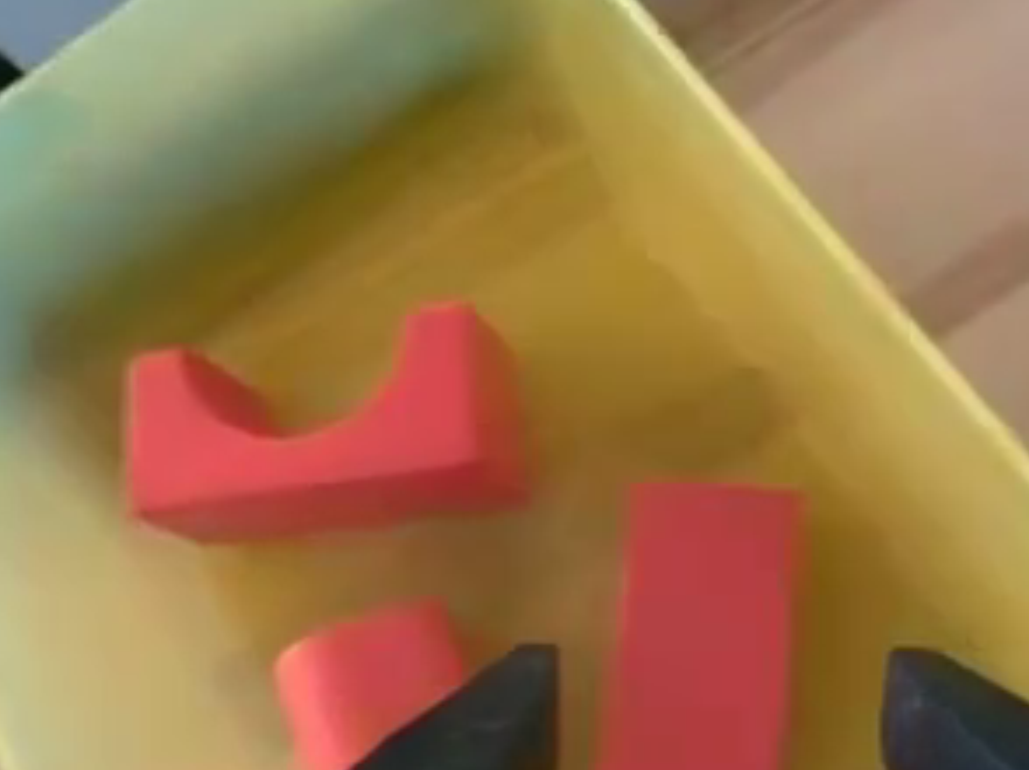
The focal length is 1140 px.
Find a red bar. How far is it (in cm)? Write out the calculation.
Pixel: (705, 631)
Edges: (615, 663), (789, 683)
Size in the image = sqrt((789 - 615)**2 + (683 - 663)**2) = 175 px
True size ~ 2.8 cm
Depth = focal length * true size / size in the image = 1140 * 2.8 / 175 = 18.2 cm
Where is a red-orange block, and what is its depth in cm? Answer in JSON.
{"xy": [229, 481], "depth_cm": 18.9}
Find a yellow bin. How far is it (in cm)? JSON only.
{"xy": [386, 124], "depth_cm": 22.0}
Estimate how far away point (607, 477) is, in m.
0.21
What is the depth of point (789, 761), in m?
0.19
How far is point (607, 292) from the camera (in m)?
0.22
